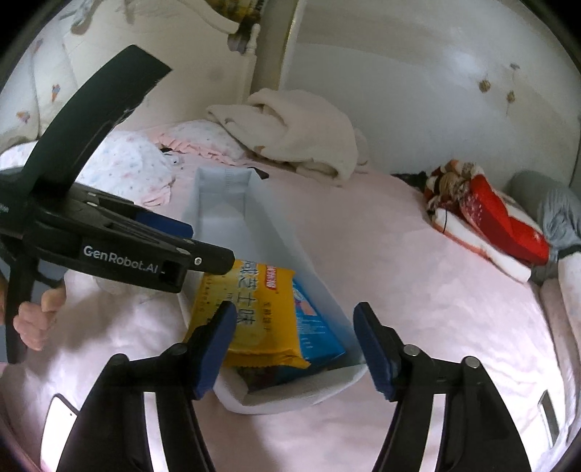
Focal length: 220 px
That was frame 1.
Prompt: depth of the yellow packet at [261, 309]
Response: 13.5 cm

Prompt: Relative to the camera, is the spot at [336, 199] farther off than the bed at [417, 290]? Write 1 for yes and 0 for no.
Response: 1

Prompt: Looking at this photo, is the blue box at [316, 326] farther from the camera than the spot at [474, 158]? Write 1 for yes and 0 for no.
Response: 0

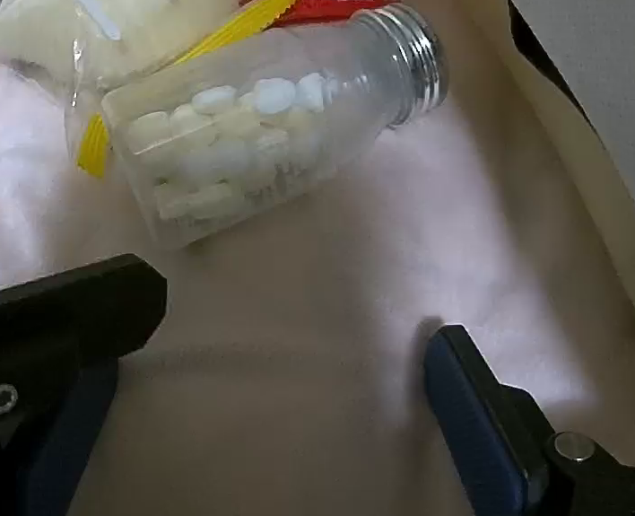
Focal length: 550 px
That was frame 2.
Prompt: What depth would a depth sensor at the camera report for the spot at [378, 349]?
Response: 11.7 cm

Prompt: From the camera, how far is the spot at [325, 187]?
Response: 13.7 cm

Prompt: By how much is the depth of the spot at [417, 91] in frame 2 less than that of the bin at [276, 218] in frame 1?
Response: 15.3 cm

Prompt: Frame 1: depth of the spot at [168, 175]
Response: 47.8 cm

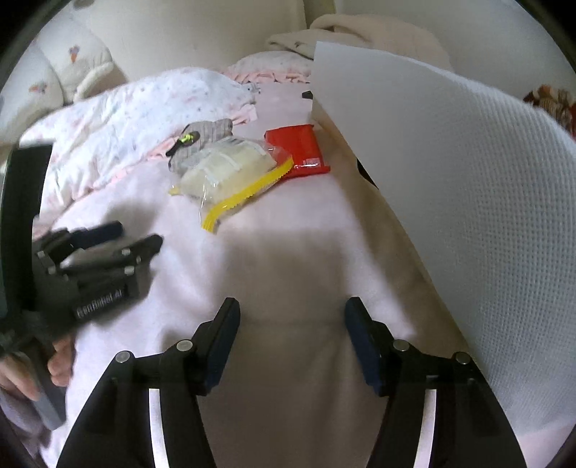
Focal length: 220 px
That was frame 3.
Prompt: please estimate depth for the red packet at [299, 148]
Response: 20.8 cm

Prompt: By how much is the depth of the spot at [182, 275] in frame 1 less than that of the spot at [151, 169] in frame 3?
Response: 16.8 cm

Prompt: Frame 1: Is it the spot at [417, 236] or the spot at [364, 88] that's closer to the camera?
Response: The spot at [417, 236]

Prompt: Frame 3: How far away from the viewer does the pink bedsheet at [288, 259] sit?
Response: 13.7 cm

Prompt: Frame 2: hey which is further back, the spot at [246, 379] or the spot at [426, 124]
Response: The spot at [426, 124]

